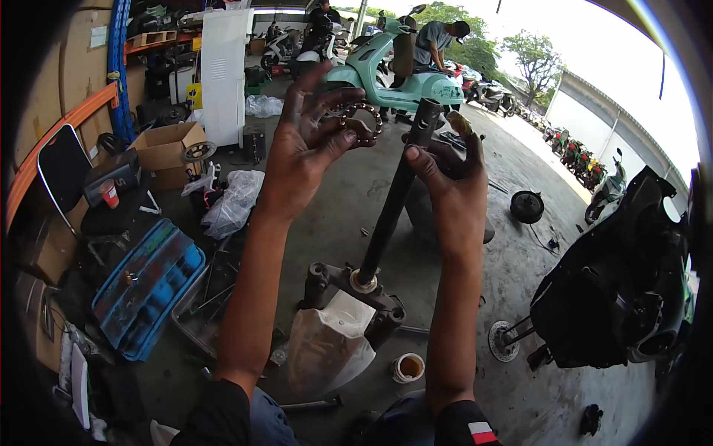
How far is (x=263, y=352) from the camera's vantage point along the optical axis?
275mm

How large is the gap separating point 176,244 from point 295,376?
24.02 inches

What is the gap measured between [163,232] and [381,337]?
2.809 feet

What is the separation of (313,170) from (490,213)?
1764 millimetres

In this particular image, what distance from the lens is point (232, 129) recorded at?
50.94 inches

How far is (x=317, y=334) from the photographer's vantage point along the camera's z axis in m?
0.485

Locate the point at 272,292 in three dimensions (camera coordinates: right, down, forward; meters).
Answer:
(-0.108, 0.091, 0.266)

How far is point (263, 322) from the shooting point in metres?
0.264

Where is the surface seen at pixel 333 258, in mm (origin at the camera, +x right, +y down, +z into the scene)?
(-110, 167, 1030)

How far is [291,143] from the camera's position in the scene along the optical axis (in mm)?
197

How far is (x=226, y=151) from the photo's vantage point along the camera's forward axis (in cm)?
103.5

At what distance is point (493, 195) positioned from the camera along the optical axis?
1.820 meters

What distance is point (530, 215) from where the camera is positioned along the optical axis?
1.478m

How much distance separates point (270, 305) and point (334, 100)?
10.30 inches

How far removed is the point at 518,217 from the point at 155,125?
3505 millimetres

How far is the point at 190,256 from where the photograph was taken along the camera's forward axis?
0.681m

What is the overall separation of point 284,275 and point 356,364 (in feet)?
1.854

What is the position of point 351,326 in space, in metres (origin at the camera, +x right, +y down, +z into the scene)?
(-0.014, 0.257, 0.519)
